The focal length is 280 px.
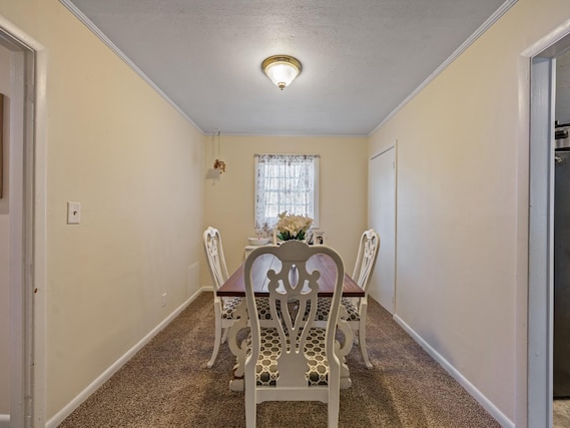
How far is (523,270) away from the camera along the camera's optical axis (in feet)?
4.44

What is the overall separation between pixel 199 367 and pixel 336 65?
8.14ft

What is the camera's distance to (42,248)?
1.40 m

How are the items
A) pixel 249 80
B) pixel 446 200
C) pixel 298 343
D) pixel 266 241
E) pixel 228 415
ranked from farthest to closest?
pixel 266 241 > pixel 249 80 > pixel 446 200 > pixel 228 415 > pixel 298 343

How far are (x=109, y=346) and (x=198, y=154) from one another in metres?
2.52

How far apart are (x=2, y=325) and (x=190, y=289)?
82.8 inches

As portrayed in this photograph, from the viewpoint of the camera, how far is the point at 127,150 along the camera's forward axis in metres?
2.15

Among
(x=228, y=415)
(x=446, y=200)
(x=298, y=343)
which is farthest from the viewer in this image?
(x=446, y=200)

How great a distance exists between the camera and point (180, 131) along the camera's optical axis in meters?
3.21

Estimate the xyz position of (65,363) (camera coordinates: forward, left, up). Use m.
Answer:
(1.56, 1.20, -0.82)

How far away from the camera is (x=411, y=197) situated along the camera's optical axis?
8.68 feet

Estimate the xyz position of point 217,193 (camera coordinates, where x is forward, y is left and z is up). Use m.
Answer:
(4.06, 0.96, 0.29)

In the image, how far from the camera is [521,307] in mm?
1359

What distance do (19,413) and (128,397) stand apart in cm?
51

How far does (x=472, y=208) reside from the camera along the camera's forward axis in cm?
176

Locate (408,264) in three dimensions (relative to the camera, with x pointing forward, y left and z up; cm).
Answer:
(269, -121, -49)

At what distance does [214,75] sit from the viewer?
235cm

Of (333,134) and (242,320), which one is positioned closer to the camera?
(242,320)

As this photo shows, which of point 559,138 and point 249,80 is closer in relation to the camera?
point 559,138

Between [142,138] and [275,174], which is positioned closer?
[142,138]

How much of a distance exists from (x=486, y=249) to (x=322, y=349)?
3.75 ft

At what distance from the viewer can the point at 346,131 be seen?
3.88m

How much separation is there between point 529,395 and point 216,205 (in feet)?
11.9
